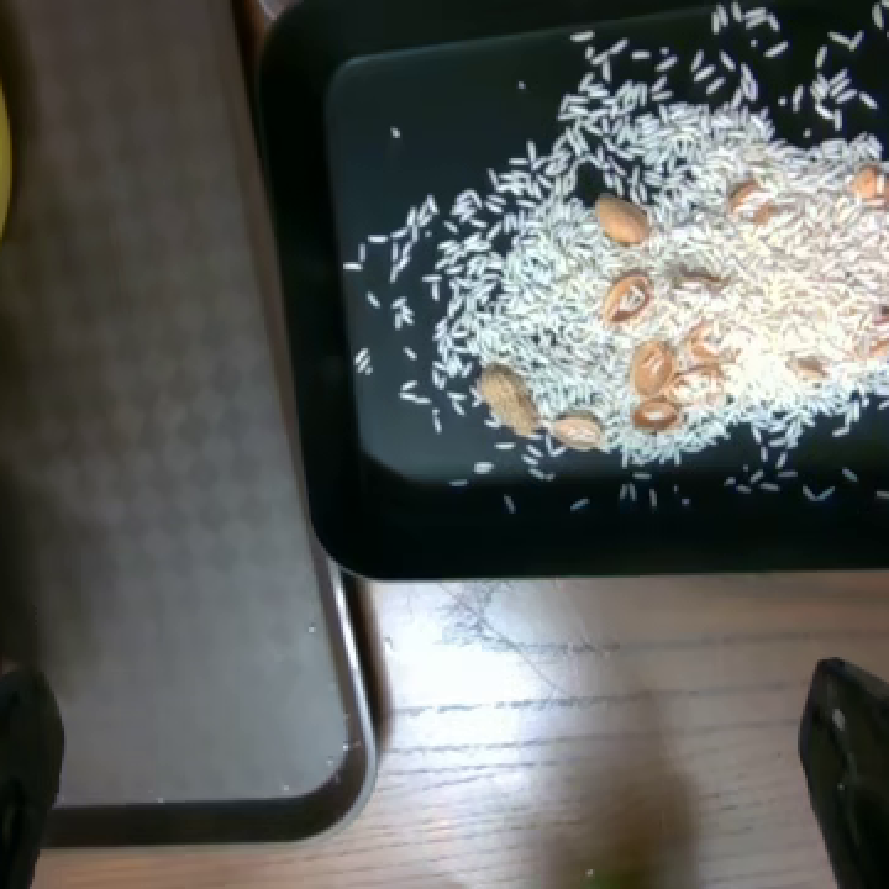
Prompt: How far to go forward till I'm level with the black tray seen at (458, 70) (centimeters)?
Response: 22.5 cm

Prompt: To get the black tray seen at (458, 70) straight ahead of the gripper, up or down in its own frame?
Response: Up

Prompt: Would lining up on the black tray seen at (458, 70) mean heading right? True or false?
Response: True

